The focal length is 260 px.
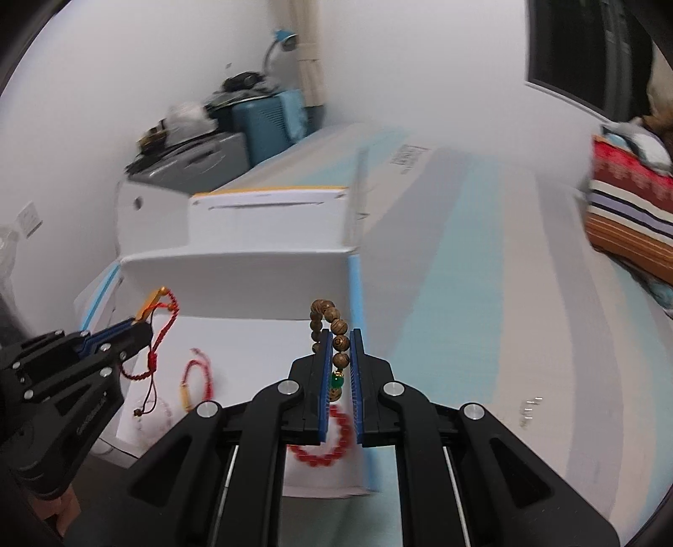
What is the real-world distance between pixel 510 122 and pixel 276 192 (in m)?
1.032

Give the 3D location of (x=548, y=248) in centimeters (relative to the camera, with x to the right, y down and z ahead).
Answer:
(53.5, -6.8, 52.3)

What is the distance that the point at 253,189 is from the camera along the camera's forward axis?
1.607 feet

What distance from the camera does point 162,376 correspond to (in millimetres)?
275

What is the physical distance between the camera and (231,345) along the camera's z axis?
32.2cm

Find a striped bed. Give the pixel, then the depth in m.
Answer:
(484, 295), 0.401 m

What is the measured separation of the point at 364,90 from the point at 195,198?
0.989m

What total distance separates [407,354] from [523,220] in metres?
0.594

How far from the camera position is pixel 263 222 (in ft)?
1.618

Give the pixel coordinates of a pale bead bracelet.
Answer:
(162, 415)

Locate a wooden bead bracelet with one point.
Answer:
(332, 324)

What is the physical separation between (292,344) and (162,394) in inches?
7.93

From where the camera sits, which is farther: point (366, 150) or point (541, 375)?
point (366, 150)

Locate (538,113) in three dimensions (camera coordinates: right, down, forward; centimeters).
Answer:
(82.9, -68.5, 71.0)

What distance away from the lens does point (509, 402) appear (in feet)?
0.824

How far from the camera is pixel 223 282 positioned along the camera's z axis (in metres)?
0.303

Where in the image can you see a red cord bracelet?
[198,379]

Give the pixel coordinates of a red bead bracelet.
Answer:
(326,442)

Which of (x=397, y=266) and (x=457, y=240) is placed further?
(x=457, y=240)

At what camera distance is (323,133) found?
3.567 ft

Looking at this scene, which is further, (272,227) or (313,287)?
(272,227)

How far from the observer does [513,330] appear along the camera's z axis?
1.114 feet
